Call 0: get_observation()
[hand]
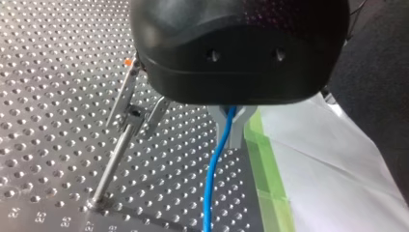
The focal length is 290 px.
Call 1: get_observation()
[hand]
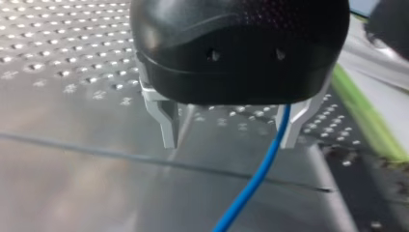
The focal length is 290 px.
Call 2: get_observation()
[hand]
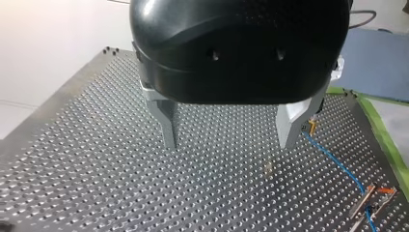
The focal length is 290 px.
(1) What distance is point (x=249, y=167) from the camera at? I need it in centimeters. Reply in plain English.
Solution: 58.9 centimetres, roughly.
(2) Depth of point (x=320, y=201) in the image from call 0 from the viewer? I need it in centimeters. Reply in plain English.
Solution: About 44.4 centimetres from the camera.
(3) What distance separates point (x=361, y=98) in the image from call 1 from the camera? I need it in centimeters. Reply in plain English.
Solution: Somewhere near 39.1 centimetres.
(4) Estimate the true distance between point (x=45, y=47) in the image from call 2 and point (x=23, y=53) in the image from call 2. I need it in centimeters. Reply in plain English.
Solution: I get 15.1 centimetres.
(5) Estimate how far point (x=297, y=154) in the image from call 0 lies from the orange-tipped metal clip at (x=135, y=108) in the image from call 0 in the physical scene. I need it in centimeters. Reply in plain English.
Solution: Around 36.7 centimetres, point to point.
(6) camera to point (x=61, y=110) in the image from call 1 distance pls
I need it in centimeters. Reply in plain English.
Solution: It's 19.6 centimetres away.
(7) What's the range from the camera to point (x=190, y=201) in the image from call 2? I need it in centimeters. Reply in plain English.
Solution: Somewhere near 49.7 centimetres.
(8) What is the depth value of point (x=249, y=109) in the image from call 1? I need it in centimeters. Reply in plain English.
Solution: 27.6 centimetres.
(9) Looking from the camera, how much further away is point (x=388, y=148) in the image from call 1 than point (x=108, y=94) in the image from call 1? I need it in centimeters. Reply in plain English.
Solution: Just about 9.2 centimetres.
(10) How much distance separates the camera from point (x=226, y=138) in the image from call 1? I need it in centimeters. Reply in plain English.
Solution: I'd say 23.5 centimetres.
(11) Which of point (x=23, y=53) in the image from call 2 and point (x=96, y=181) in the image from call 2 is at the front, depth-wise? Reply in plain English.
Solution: Pretty sure it's point (x=96, y=181) in the image from call 2.
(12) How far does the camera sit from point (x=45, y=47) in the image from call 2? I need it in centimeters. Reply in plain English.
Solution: That's 156.5 centimetres.
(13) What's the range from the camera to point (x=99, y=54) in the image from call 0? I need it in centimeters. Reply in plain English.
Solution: The camera is 43.1 centimetres from point (x=99, y=54) in the image from call 0.
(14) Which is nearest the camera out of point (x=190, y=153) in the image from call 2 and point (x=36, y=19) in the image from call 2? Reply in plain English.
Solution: point (x=190, y=153) in the image from call 2
